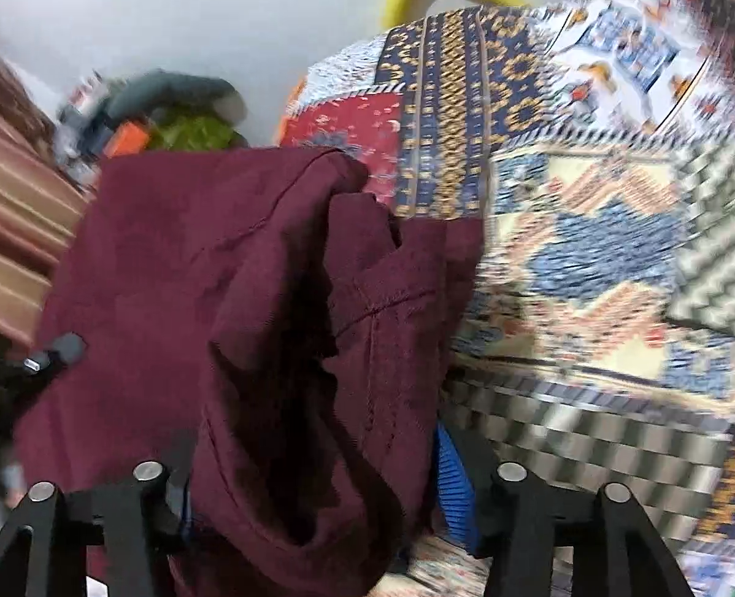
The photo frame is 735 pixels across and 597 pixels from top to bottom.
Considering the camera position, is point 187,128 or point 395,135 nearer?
point 395,135

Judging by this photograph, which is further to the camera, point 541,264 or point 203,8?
point 203,8

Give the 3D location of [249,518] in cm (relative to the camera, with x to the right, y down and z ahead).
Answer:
(-2.3, 4.5, 6.6)

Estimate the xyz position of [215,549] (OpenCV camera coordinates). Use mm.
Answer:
(-34, 59, 70)

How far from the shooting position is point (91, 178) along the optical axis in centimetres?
124.4

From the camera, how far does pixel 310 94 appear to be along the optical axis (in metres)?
0.398

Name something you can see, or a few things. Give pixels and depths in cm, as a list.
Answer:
- quilt (613, 266): 17.9 cm

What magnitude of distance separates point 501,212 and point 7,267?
1.705 meters

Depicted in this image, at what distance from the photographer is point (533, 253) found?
222 millimetres

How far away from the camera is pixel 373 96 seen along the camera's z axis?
35.8 centimetres

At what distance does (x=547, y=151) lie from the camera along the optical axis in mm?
261

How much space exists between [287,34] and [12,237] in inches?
53.43

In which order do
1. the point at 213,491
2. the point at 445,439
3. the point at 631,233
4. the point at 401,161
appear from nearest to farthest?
the point at 213,491 → the point at 445,439 → the point at 631,233 → the point at 401,161

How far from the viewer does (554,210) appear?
0.770 ft

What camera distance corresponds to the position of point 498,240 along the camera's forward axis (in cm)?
25.1

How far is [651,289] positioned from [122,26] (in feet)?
5.530

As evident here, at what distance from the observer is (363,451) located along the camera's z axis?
3.63 inches

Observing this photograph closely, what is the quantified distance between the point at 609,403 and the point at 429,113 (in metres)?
0.296
